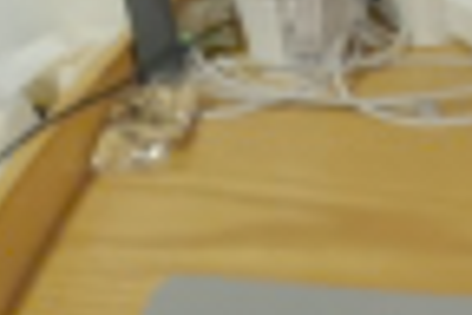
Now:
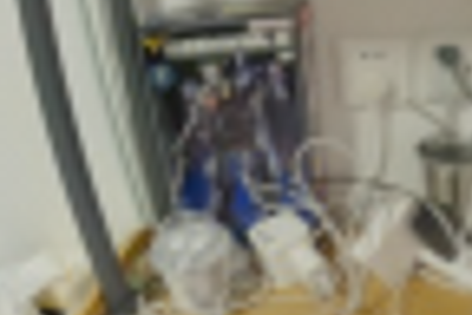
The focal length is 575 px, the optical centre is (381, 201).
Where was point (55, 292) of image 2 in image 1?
[57, 78]
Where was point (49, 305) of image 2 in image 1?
[44, 98]
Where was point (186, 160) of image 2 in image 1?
out of view
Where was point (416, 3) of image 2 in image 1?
out of view
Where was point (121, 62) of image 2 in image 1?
out of view
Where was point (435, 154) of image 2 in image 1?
out of view
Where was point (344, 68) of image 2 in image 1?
out of view
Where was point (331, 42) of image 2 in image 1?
out of view
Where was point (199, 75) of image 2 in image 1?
out of view
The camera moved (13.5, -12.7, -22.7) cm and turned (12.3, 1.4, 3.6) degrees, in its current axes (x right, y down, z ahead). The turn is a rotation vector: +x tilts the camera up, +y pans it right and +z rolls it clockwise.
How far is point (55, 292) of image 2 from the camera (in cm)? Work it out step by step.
Same point in image 1: (57, 78)
Lens distortion: too large to triangulate
Depth ~ 74.3 cm
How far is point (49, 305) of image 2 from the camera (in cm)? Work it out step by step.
Same point in image 1: (44, 98)
Lens distortion: too large to triangulate
Depth ~ 74.8 cm
